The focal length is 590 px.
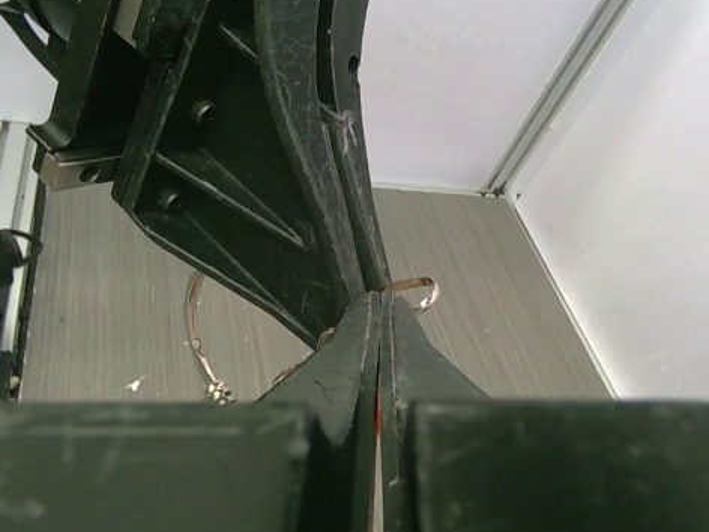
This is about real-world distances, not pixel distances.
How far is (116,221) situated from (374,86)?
39.8cm

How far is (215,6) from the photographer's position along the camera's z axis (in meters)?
0.139

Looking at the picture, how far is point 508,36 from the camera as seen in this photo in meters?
0.830

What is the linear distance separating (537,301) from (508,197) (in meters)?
0.236

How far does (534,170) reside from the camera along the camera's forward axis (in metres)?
0.989

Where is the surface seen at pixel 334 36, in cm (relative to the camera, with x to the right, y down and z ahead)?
(-0.5, -6.1, 15.5)

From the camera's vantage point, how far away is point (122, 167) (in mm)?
167

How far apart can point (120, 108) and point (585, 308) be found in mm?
833

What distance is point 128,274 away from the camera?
687 millimetres

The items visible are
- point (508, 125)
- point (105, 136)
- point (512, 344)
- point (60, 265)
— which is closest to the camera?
point (105, 136)

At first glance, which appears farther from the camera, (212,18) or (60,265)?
(60,265)

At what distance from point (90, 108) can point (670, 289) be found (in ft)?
2.490

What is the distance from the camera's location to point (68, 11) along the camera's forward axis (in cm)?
16.1

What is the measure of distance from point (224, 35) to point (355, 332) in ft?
0.273

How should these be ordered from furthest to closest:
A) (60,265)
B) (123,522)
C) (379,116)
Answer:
(379,116), (60,265), (123,522)

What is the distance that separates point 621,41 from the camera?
812 mm

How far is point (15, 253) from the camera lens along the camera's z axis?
0.522m

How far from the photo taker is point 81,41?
0.480ft

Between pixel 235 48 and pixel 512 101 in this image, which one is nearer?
pixel 235 48

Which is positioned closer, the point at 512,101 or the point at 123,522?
the point at 123,522

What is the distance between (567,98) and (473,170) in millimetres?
202

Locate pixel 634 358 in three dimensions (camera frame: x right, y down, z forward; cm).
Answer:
(38.4, 12.7, 79.1)

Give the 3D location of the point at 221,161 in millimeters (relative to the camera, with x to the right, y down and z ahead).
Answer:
(-37, -30, 168)
